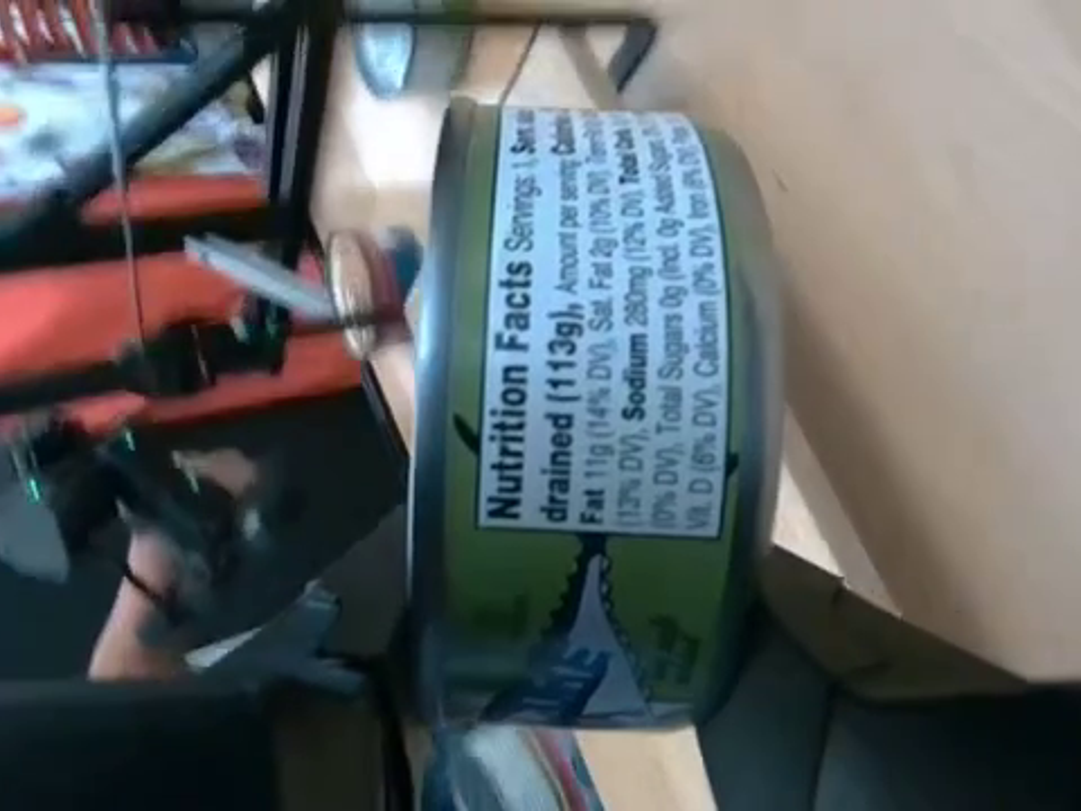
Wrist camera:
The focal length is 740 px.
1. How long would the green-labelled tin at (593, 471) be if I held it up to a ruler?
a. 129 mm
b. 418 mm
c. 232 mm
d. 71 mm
d.
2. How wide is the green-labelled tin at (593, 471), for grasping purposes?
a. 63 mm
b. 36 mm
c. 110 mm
b.
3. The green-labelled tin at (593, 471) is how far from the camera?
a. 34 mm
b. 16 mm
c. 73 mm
c.
